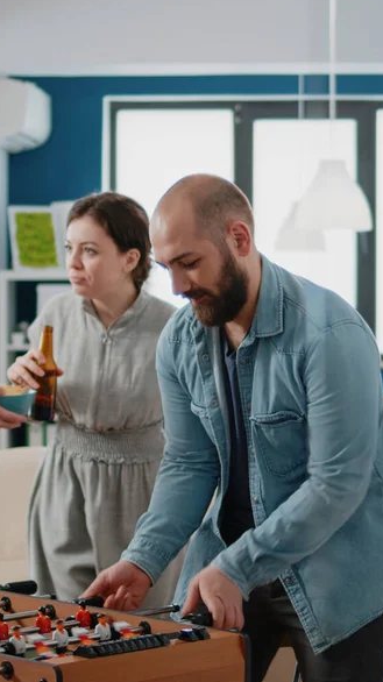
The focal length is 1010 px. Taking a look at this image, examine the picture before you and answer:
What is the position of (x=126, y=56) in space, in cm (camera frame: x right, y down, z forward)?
(-31, -133, 473)

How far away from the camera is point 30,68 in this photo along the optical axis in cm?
502

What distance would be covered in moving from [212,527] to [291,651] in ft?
3.03

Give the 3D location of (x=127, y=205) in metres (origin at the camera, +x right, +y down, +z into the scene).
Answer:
(-0.14, -0.30, 2.20)

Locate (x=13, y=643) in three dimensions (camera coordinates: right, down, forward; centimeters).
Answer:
(-23, 38, 128)

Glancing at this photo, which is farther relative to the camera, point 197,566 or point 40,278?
point 40,278

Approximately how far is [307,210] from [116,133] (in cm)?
265

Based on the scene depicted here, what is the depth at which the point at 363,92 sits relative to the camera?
219 cm

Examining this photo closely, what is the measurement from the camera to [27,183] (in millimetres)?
5669

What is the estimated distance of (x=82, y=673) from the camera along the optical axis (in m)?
1.20

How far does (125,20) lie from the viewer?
463cm

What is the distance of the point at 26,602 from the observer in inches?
60.8

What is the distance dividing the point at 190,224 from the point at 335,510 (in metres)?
0.49

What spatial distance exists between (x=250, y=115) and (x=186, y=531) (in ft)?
14.0

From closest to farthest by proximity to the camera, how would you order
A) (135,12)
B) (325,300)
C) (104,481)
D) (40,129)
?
(325,300), (104,481), (135,12), (40,129)

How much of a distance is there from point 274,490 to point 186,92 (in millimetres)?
4359

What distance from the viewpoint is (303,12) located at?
419 centimetres

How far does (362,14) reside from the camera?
2.21 m

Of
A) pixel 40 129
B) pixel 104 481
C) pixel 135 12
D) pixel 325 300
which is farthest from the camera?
pixel 40 129

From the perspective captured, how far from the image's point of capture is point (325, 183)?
10.3 ft

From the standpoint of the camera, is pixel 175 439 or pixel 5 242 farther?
pixel 5 242

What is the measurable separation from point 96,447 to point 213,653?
89 cm
